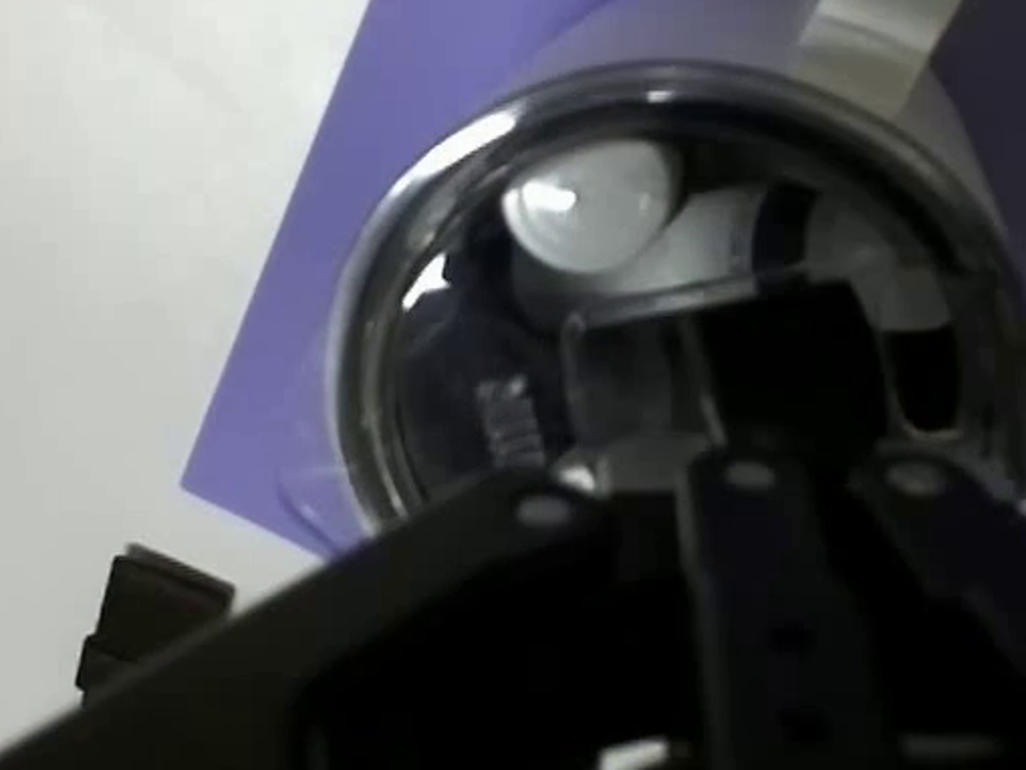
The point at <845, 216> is 0.093 metres above the table.
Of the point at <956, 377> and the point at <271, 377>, the point at <271, 377> is lower.
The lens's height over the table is 0.263 metres.
